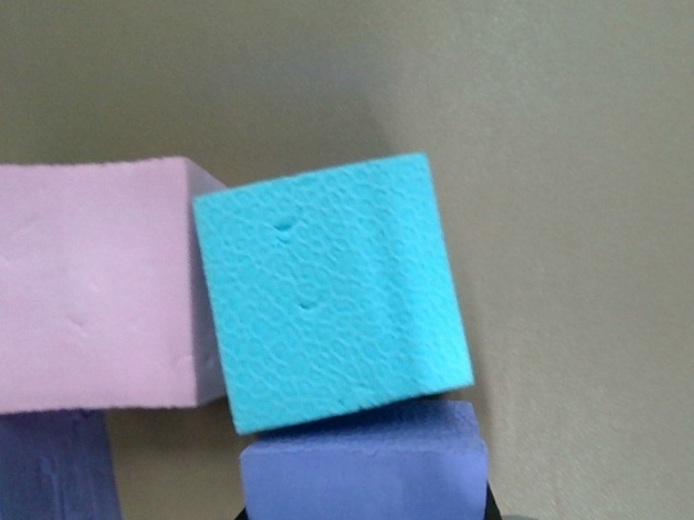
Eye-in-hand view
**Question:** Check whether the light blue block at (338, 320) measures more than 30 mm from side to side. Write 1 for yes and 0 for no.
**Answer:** 1

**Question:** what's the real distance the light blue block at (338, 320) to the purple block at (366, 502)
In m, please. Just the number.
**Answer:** 0.043

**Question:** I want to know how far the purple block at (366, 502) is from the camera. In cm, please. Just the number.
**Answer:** 11.5

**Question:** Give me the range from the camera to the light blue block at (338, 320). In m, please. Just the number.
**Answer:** 0.119

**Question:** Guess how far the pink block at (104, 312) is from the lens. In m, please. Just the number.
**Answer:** 0.121

